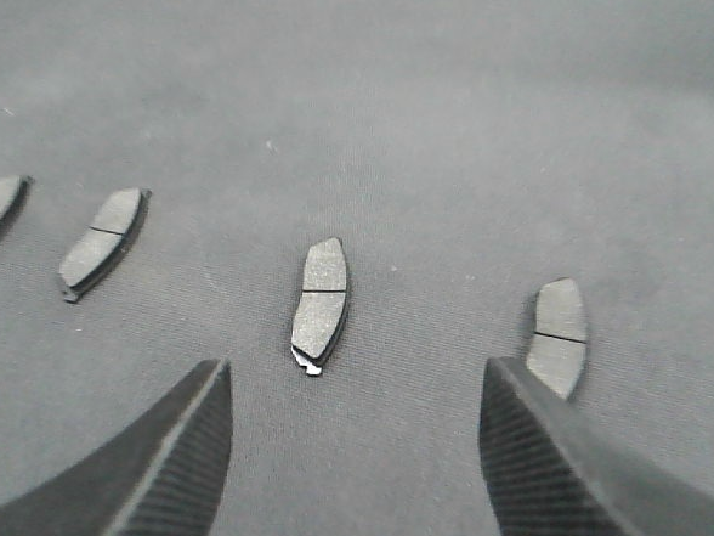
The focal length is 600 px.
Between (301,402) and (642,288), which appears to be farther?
(642,288)

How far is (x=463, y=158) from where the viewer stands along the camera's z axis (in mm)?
522

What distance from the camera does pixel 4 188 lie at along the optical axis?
1.724 ft

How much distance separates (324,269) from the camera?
17.69 inches

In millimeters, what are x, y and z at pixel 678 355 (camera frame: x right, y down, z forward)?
(211, 57, 400)

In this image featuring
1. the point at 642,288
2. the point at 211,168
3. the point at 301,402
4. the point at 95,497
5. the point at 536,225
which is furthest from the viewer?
the point at 211,168

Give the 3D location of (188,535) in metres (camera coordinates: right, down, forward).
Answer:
(-0.026, 0.041, 0.094)

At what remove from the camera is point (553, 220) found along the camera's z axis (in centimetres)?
47.4

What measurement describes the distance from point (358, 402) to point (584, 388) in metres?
0.15

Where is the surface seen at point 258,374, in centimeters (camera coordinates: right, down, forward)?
(-6.8, 7.4, 41.7)

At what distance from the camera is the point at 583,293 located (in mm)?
433

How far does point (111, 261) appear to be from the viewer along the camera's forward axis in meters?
0.48

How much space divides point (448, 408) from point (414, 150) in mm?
242

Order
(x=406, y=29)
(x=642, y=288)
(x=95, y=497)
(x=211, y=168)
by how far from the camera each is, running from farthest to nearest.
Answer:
(x=406, y=29), (x=211, y=168), (x=642, y=288), (x=95, y=497)

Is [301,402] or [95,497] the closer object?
[95,497]

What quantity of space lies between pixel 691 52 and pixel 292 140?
1.298ft

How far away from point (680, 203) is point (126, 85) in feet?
1.74

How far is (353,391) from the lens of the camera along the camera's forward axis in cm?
40.4

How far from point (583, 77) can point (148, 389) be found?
18.67 inches

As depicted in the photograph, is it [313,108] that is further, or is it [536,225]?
[313,108]

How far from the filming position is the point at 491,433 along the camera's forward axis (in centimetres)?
11.7

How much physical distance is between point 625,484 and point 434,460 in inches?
12.17

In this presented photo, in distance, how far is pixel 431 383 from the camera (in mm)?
403
